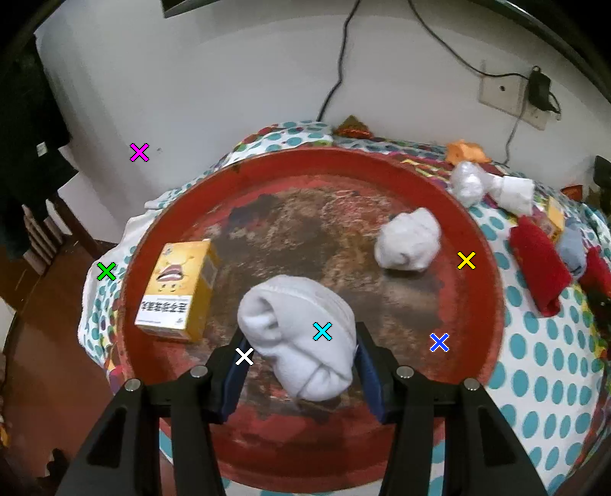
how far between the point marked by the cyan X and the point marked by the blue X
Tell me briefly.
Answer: Straight line: 11.9 centimetres.
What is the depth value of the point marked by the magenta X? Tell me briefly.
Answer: Roughly 51.8 centimetres.
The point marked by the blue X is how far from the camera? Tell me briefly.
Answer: About 14.7 centimetres from the camera.
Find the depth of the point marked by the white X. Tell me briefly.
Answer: Somewhere near 9.1 centimetres.
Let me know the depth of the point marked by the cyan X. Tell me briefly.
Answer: I'd estimate 8.6 centimetres.
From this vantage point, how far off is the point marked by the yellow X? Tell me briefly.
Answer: About 17.5 centimetres from the camera.
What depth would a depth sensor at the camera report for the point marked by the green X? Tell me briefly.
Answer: 40.9 centimetres.
